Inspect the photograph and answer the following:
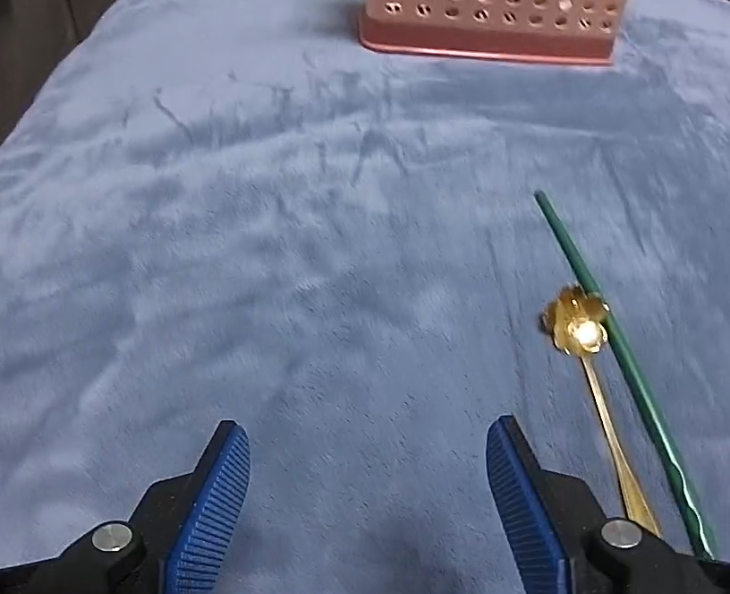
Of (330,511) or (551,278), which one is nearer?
(330,511)

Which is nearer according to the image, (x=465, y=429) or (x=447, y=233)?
(x=465, y=429)

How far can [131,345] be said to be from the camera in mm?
194

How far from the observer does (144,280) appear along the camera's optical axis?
0.210m

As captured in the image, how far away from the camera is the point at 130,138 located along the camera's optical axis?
0.270 meters

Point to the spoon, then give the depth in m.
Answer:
(577,321), 0.204 m

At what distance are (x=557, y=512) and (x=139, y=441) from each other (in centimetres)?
14.4

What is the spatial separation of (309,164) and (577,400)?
0.161m

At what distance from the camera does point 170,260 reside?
21.7cm

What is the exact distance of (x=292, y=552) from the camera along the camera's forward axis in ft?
0.519

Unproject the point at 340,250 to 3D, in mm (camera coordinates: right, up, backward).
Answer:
(-10, 19, -227)

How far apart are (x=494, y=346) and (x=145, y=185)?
0.173 meters

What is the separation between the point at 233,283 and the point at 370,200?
0.073 metres

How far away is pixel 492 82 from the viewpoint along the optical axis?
316mm

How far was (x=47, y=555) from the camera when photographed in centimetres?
14.7

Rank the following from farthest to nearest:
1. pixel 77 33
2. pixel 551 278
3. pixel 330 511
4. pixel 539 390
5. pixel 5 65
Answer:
pixel 77 33 > pixel 5 65 > pixel 551 278 > pixel 539 390 > pixel 330 511

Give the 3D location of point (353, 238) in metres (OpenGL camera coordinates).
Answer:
(-0.005, 0.024, -0.231)

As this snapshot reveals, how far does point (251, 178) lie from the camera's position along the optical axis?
0.821 ft
